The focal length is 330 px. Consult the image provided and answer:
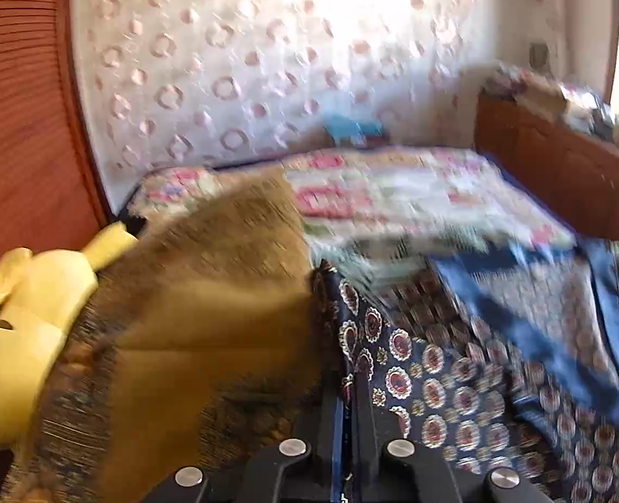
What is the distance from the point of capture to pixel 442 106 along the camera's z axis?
72.26 inches

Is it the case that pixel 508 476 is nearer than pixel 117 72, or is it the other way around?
pixel 508 476

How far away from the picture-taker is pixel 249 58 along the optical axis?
158.7 cm

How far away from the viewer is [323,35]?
1569 millimetres

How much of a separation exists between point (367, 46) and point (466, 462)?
198.3 cm

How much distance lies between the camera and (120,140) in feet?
5.575

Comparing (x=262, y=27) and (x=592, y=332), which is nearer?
(x=592, y=332)

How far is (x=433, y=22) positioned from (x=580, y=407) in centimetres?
207.8

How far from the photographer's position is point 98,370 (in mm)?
150

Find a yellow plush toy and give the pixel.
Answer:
(15,348)

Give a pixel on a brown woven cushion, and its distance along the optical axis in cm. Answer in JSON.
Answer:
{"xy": [182, 328], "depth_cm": 16.6}

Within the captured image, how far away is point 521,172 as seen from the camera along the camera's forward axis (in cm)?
158.8

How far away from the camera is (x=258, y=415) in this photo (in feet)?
0.421

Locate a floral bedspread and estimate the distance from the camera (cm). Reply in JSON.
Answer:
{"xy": [400, 191], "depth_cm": 102.0}

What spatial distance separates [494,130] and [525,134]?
284 millimetres

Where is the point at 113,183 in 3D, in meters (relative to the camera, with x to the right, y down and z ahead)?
(-1.242, -0.472, 1.826)

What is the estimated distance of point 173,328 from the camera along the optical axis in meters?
0.166

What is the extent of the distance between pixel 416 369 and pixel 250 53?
1866mm

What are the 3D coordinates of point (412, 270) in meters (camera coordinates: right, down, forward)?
(0.081, 0.014, 0.255)

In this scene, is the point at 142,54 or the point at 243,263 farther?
the point at 142,54
